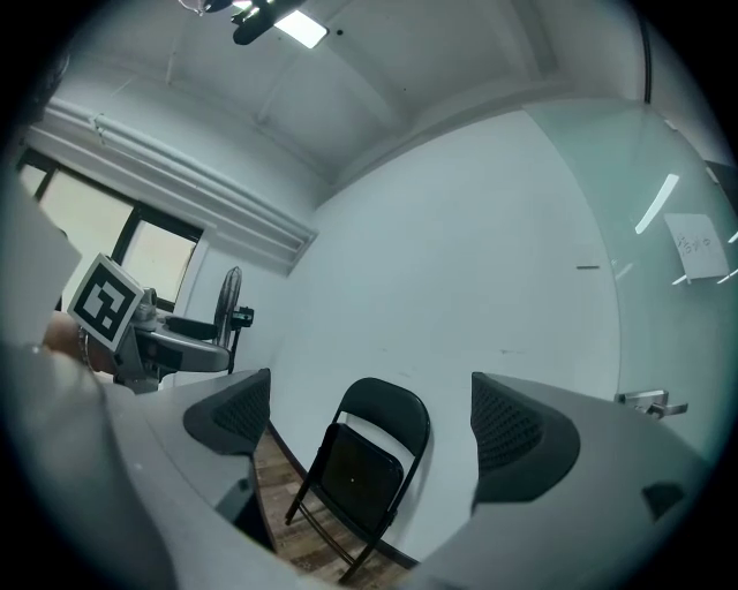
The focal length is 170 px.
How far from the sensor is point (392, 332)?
2.536 ft

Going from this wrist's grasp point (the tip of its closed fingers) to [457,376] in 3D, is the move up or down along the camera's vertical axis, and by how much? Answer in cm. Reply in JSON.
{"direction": "down", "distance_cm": 24.1}

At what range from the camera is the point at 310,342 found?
1.190m

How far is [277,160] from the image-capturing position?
1.695 m

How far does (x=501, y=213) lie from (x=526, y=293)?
34.9 centimetres

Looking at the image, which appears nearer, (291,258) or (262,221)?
(262,221)

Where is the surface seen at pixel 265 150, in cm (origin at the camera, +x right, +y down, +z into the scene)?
(-124.0, -170.0, 157.4)

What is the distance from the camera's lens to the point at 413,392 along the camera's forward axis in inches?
24.06

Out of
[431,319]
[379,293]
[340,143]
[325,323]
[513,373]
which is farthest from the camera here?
[340,143]

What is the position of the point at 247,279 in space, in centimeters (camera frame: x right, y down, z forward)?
(-129.8, -12.7, 164.4)

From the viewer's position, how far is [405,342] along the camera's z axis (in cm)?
71.4

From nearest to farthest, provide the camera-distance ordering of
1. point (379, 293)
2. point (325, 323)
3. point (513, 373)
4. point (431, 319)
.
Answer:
1. point (513, 373)
2. point (431, 319)
3. point (379, 293)
4. point (325, 323)

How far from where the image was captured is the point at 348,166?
6.904 feet

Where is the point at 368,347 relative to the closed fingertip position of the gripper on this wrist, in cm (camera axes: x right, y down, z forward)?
(0.5, 22.4, 72.9)

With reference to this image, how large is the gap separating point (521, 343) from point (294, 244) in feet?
7.262

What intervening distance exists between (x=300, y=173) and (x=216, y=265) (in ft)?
4.986

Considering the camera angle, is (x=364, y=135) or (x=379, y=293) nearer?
(x=379, y=293)

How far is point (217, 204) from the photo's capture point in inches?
50.05

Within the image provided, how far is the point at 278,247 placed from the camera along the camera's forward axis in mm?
1884

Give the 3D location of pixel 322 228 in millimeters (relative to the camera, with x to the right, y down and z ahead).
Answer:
(-481, -648, 1715)

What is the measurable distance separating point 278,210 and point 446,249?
4.670 ft

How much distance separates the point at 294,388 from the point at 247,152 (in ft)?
8.120

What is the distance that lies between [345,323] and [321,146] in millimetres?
2308

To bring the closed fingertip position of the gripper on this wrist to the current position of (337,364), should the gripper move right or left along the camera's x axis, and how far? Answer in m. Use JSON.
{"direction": "left", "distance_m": 0.172}

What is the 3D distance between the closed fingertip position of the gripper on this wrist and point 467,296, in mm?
619

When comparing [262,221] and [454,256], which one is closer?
[454,256]

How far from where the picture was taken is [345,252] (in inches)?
49.48
